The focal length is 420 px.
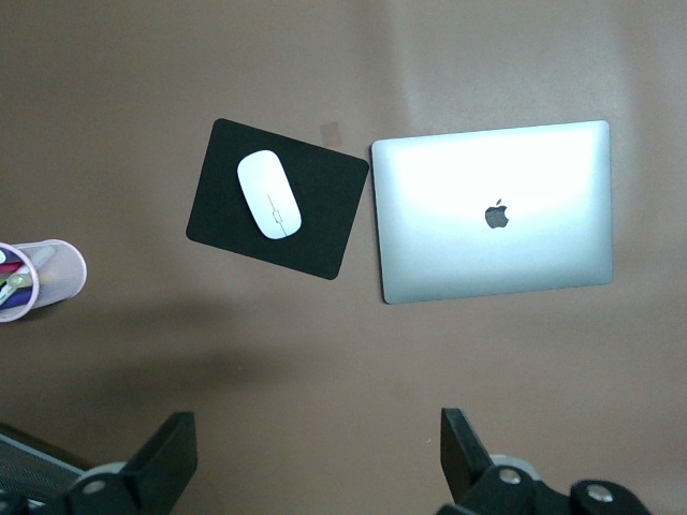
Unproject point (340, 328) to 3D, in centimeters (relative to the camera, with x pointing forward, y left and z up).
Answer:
(55.7, 0.8, -8.9)

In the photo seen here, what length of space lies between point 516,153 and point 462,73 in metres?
0.122

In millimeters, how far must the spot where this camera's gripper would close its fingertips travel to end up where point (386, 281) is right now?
386

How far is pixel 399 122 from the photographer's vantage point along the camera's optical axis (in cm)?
52.6

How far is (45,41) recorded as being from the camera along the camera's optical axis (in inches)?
20.34

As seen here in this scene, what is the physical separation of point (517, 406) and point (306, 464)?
30.3 centimetres

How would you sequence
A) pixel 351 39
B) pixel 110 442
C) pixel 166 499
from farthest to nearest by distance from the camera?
pixel 110 442
pixel 351 39
pixel 166 499

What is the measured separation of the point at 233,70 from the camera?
1.705ft

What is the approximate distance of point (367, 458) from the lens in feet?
1.894

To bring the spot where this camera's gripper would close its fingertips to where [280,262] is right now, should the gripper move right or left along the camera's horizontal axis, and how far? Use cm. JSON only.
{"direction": "left", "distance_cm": 7.6}

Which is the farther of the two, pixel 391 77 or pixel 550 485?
pixel 550 485

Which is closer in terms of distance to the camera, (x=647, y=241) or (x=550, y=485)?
(x=647, y=241)

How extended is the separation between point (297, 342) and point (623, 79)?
1.756 ft

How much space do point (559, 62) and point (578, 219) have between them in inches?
7.80

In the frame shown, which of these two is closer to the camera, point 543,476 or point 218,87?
point 218,87

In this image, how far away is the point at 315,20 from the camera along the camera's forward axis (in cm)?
51.3

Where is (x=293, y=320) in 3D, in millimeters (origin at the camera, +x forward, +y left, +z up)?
(556, 71, -77)

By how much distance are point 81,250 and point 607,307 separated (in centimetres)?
70.4

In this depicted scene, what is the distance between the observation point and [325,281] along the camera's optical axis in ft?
1.803

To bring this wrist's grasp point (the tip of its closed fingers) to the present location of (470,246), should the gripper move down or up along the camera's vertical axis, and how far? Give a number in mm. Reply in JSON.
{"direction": "up", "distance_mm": 83}

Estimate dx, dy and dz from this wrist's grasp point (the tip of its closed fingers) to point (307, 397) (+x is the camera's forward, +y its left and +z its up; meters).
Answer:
(0.403, 0.043, -0.123)

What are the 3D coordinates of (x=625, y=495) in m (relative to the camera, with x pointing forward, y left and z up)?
(0.094, -0.063, -0.053)

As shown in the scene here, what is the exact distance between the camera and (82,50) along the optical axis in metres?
0.518

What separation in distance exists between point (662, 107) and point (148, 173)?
2.168 ft

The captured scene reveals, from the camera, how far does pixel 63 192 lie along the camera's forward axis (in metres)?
0.538

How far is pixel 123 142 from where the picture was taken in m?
0.530

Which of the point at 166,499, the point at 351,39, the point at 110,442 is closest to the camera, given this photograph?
the point at 166,499
